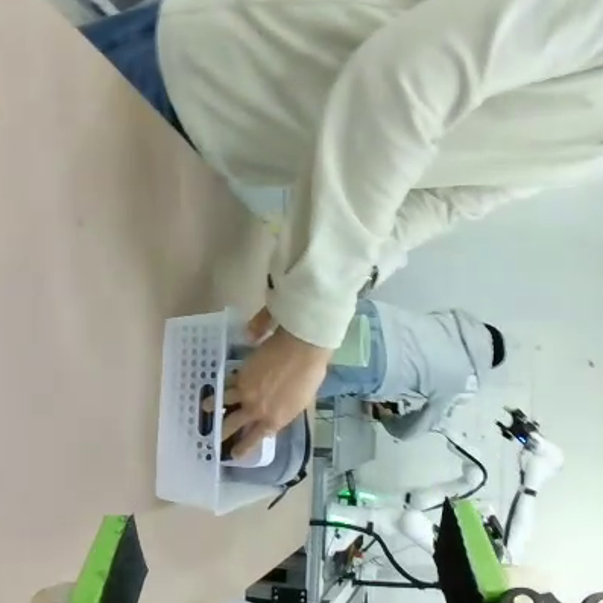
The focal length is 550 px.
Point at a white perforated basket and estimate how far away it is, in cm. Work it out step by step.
Location: (192, 480)
Edges: (179, 318), (222, 514)
Apparent size = sqrt((222 - 179)**2 + (514 - 318)**2) = 201 px
Actual size ~ 21.6 cm
Depth = focal length * actual size / apparent size = 550 * 21.6 / 201 = 59.1 cm
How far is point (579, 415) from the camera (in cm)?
316.2
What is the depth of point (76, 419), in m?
0.443
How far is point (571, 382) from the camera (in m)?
3.222
